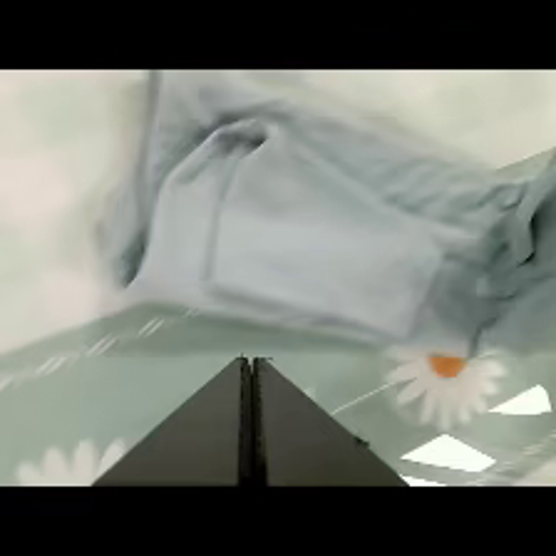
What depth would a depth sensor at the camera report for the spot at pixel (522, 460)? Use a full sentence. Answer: The distance between the lens and the spot at pixel (522, 460) is 0.532 m.
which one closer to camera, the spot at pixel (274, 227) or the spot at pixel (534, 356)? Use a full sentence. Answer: Between the spot at pixel (274, 227) and the spot at pixel (534, 356), the one closer to the camera is the spot at pixel (274, 227).
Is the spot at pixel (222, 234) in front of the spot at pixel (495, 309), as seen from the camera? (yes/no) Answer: Yes
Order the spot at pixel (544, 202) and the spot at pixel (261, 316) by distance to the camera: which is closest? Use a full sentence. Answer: Looking at the spot at pixel (544, 202) and the spot at pixel (261, 316), the camera sits closer to the spot at pixel (261, 316).
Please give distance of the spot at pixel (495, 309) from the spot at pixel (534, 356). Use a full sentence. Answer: distance from the spot at pixel (495, 309) to the spot at pixel (534, 356) is roughly 0.063 m
